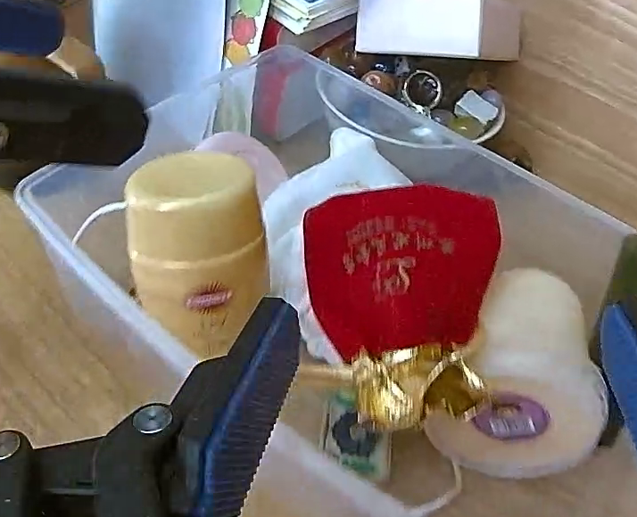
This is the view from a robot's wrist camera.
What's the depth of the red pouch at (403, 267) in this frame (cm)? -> The camera is 17.2 cm from the red pouch at (403, 267).
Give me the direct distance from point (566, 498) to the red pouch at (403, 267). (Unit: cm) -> roughly 13.0 cm
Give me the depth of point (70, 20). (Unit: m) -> It's roughly 0.227 m from the lens.
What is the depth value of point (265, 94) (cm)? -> 27.9 cm or so.
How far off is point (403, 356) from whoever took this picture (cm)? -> I'd say 16.0 cm.
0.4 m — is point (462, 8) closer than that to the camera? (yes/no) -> Yes.
